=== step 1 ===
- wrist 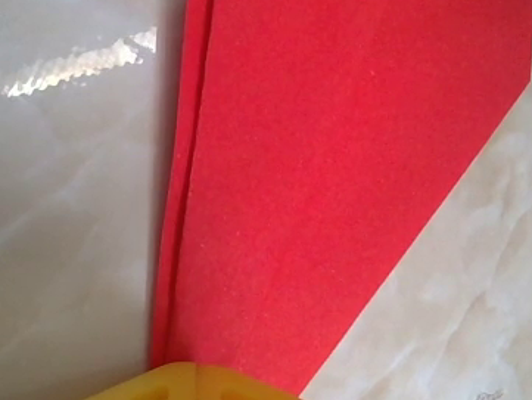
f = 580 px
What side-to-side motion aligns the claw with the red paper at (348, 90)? My estimate is 1 inch right.
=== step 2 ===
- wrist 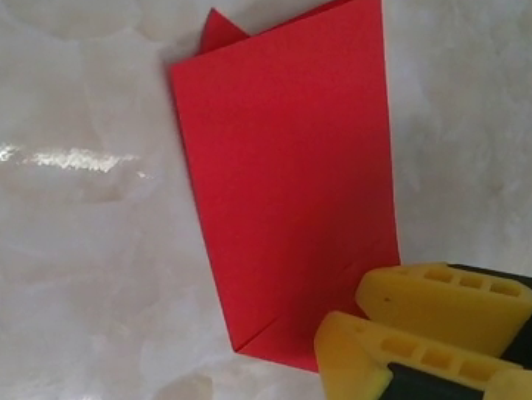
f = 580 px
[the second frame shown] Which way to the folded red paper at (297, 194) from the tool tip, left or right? Right!
